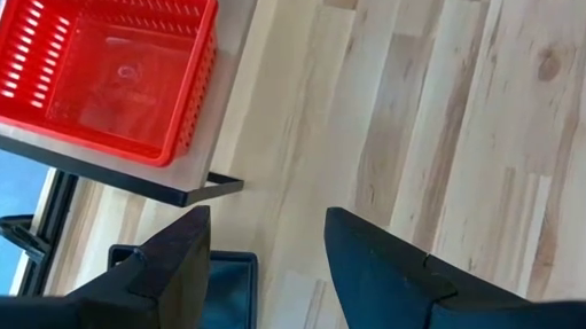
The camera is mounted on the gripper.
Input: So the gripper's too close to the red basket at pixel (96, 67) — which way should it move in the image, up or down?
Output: Down.
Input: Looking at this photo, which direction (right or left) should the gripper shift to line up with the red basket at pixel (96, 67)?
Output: Left.
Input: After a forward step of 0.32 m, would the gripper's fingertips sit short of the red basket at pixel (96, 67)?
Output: No.
